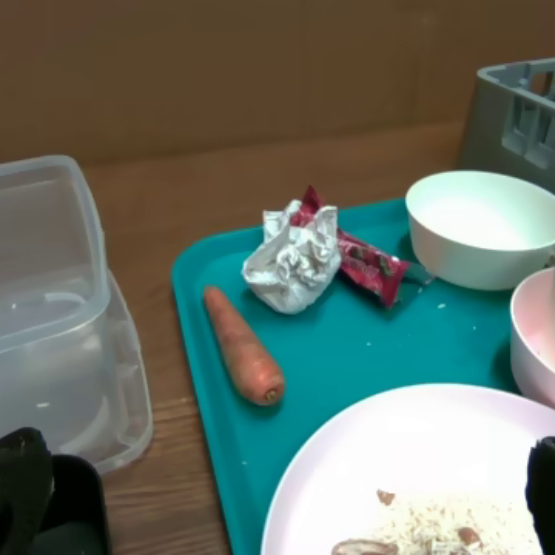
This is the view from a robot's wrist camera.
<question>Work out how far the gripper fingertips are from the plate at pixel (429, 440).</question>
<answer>192 millimetres</answer>
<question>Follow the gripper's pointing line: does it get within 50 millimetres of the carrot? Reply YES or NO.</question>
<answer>NO</answer>
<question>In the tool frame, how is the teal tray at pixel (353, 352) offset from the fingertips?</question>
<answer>41 millimetres to the right, 116 millimetres down, 205 millimetres forward</answer>
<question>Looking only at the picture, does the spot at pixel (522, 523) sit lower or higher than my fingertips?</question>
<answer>lower</answer>
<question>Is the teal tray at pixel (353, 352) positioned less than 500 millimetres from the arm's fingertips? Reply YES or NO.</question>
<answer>YES</answer>
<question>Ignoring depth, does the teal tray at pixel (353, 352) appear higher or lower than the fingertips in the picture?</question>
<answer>higher</answer>
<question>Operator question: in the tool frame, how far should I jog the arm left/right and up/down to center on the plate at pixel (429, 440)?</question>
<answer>73 millimetres to the right, 121 millimetres down</answer>
